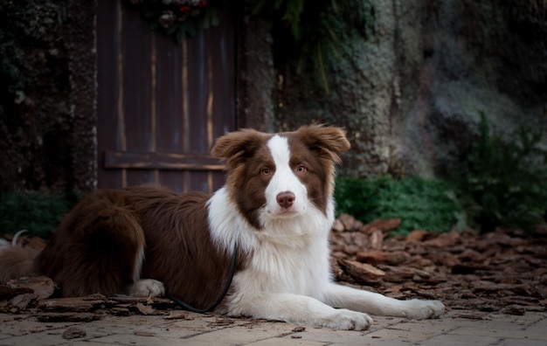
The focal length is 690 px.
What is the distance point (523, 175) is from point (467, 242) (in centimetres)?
174

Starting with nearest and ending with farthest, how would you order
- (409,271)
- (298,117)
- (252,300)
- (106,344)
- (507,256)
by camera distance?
(106,344) → (252,300) → (409,271) → (507,256) → (298,117)

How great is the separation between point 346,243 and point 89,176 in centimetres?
286

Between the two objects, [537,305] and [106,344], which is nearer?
[106,344]

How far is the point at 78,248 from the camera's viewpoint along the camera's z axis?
468 cm

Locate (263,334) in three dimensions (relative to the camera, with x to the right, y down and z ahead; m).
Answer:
(-0.05, 0.86, 3.67)

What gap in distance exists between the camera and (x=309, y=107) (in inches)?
348

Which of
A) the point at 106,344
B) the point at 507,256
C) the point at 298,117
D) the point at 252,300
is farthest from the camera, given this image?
the point at 298,117

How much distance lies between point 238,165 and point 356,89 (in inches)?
176

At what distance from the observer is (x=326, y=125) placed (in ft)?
29.1

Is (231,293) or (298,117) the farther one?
(298,117)

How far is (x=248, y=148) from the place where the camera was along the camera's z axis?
14.9 feet

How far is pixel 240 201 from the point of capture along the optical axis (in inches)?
177

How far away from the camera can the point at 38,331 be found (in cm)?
354

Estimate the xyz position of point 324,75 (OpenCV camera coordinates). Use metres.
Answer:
(0.63, -1.21, 8.55)

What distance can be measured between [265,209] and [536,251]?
14.4 ft

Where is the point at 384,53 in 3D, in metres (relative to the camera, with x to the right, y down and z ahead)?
(1.42, -1.52, 8.78)

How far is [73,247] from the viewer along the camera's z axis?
15.4 feet

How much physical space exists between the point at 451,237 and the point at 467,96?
256 cm

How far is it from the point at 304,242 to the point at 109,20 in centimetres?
416

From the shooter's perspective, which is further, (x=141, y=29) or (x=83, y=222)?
(x=141, y=29)

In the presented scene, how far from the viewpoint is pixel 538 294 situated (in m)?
5.10

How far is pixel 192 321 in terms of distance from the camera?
4047 millimetres
